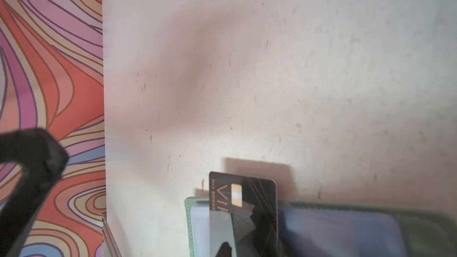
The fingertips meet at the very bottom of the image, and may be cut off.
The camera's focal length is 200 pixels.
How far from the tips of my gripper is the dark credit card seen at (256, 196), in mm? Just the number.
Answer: 24
